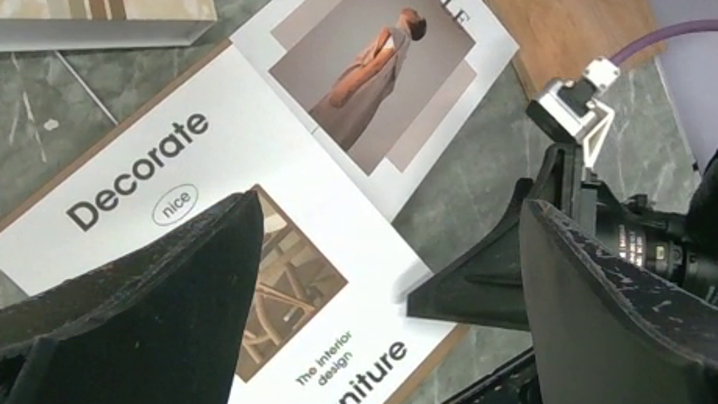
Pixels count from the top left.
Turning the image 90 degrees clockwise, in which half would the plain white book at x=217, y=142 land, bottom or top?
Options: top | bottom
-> top
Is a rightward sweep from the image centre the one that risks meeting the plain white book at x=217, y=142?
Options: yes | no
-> no
